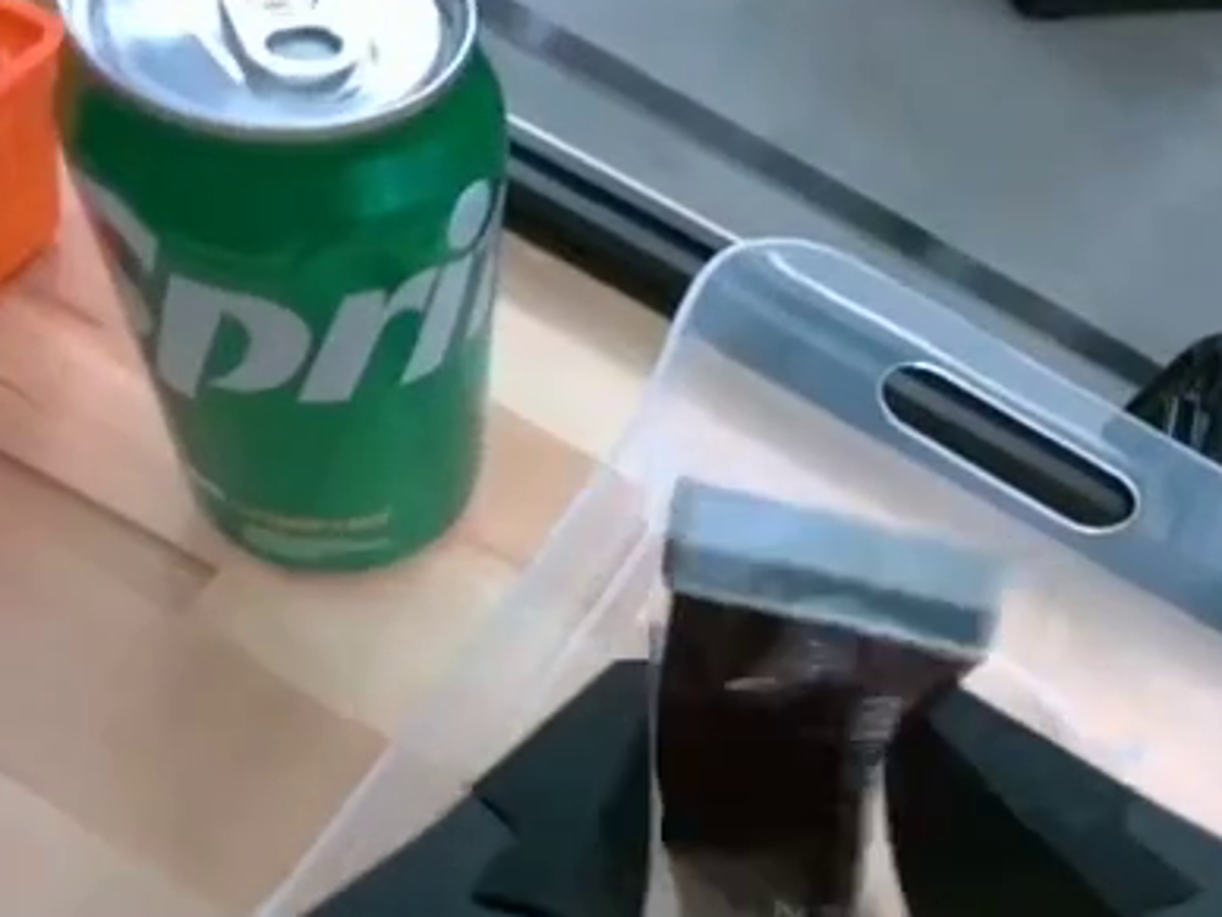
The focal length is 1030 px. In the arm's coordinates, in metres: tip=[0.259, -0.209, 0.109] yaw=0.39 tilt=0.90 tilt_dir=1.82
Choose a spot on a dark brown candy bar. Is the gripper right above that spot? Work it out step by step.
Dark brown candy bar: at (779, 776)
Spot straight below the gripper: (795, 722)
Offset right in the image ≈ -0.003 m
Offset up in the image ≈ -0.008 m
Image right, in the arm's axes = (cos(yaw), sin(yaw)) = (cos(0.39), sin(0.39)) = (0.925, 0.380)
Image up, in the arm's axes = (-sin(yaw), cos(yaw)) = (-0.380, 0.925)
Move = offset right × image right + offset up × image up = -0.003 × (0.925, 0.380) + (-0.008) × (-0.380, 0.925) = (0.000, -0.009) m
Target = tip + move = (0.259, -0.209) + (0.000, -0.009) = (0.259, -0.218) m
Length of the move = √(0.000² + (-0.009)²) = 0.009 m
Lined up (within 0.02 m)? 0.009 < 0.02, so yes
